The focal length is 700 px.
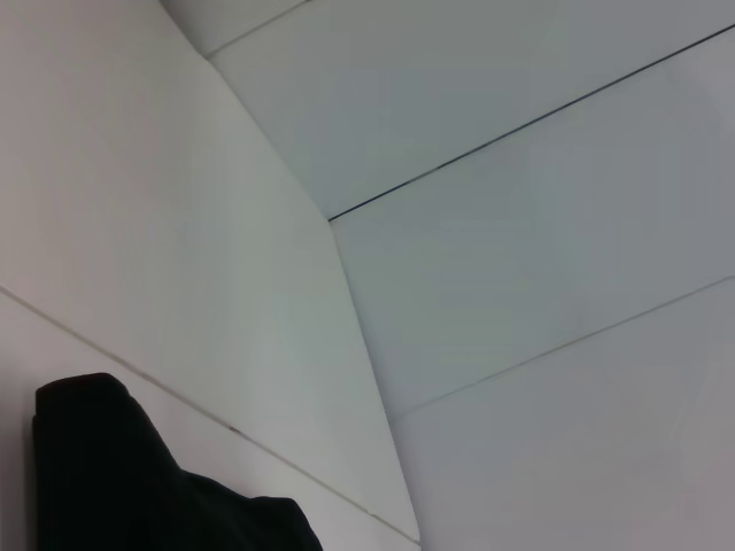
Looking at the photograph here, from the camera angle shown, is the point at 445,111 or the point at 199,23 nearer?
the point at 199,23

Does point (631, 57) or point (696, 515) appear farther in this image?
point (631, 57)

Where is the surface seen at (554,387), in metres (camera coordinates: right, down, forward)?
(0.263, 0.146, 0.951)

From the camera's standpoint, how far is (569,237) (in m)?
1.047

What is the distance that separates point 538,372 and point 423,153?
0.419m

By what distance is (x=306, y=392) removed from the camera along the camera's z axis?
0.740 meters

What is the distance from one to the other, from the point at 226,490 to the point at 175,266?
0.196 m

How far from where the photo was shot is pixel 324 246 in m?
1.128

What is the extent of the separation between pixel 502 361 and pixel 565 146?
0.374 metres

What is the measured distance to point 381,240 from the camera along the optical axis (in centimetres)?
118.4

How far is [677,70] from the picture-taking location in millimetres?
1105

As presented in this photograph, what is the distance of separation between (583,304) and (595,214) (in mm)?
150

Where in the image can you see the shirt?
(126, 476)

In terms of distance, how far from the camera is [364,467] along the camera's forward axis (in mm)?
821

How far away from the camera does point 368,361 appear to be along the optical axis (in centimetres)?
107.2

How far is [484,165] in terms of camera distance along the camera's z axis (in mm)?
1171

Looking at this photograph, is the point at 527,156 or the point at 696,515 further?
the point at 527,156

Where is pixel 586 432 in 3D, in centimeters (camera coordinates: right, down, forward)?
(29.2, 19.7, 90.8)
